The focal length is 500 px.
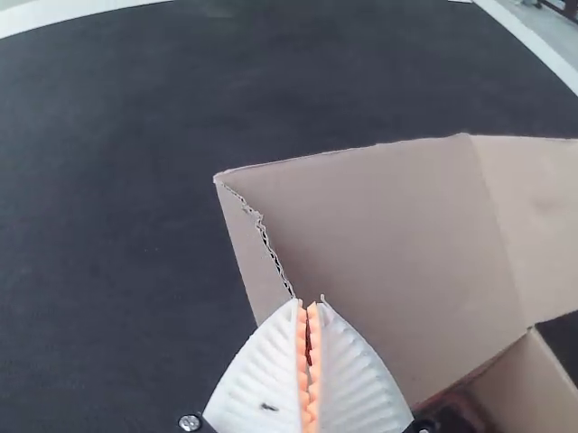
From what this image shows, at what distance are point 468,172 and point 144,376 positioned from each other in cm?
24.3

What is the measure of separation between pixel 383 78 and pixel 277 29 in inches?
6.30

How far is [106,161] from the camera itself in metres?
0.42

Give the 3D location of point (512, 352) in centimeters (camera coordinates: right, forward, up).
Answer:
(12.5, 27.8, -7.8)

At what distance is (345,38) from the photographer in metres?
0.63

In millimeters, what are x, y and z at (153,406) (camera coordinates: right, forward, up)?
(-102, 291, -118)

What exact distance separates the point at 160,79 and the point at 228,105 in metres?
0.09

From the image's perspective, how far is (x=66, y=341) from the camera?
0.30m

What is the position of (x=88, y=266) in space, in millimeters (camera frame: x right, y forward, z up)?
(-171, 347, -31)

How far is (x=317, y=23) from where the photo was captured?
2.115ft

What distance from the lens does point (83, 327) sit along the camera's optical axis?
0.31 m

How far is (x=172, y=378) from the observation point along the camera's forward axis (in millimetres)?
306

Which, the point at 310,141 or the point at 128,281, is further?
the point at 310,141

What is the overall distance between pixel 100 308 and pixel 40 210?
0.384 ft

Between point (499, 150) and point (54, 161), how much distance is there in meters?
0.38

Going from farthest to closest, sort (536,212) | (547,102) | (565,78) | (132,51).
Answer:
(565,78) → (547,102) → (132,51) → (536,212)

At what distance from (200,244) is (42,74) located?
1.079ft

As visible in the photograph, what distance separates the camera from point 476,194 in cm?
27.5

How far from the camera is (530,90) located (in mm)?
642

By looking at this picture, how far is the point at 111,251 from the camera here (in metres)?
0.36

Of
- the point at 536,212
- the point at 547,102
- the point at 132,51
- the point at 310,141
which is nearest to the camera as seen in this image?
the point at 536,212

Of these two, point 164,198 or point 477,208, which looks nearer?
point 477,208

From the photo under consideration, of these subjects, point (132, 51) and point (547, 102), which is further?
point (547, 102)
